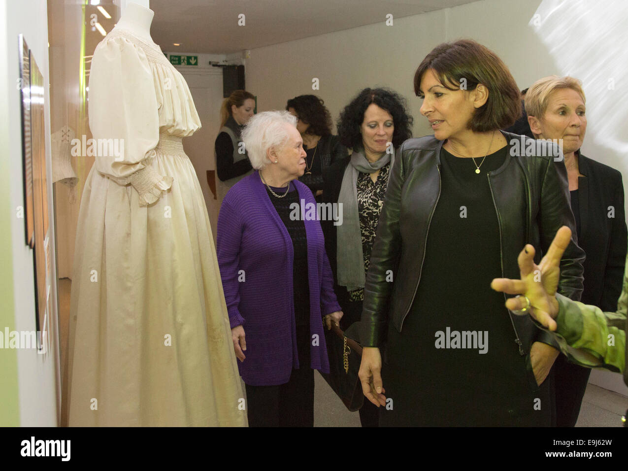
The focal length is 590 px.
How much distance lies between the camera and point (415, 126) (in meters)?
5.40

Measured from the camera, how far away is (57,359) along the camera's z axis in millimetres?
1883

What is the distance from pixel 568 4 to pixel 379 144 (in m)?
2.23

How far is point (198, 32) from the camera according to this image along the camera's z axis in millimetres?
6450

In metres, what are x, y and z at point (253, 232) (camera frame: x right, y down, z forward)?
(-0.23, -0.01, 2.29)

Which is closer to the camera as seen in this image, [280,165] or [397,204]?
[397,204]

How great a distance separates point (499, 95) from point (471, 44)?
169 mm

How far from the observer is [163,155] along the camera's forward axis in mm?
2027

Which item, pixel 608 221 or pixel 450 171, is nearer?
pixel 450 171

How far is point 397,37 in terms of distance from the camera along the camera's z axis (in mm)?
5540

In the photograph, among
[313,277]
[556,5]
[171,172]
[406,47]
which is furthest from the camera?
[406,47]

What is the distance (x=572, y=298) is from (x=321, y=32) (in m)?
5.34

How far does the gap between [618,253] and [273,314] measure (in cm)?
133

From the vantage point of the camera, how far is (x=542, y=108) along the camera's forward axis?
239 centimetres

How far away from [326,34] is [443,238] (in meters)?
5.23

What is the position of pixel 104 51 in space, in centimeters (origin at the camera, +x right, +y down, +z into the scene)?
(-67, -58, 189)

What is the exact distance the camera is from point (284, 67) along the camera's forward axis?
6.96m

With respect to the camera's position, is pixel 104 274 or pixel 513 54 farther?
pixel 513 54

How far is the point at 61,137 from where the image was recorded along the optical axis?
2471mm

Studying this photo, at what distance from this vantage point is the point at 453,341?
5.36 feet

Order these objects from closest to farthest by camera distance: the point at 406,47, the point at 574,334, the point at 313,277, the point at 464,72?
the point at 574,334
the point at 464,72
the point at 313,277
the point at 406,47

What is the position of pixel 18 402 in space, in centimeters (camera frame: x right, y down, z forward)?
(-51, 29, 102)
